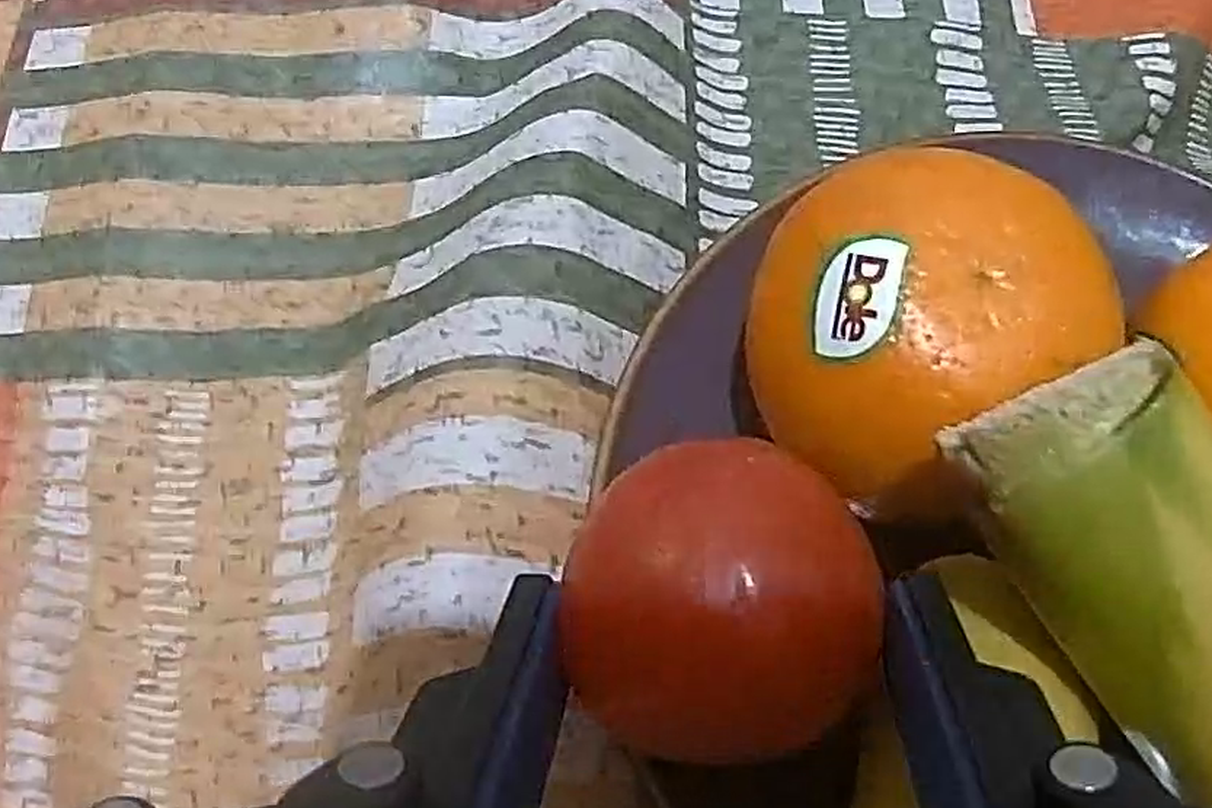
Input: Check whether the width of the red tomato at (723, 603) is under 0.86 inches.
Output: No
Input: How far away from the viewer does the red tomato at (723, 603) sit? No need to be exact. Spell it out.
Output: Four inches
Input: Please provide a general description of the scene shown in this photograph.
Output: A dark gripper is positioned around a red tomato at the edge of a dark plate. The plate also holds oranges, one bearing a brand sticker, and other yellow and green produce. Beneath it lies a patterned cloth in green, tan, white and orange.
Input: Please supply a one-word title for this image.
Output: Produce
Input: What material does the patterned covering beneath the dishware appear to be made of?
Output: Woven or printed fabric
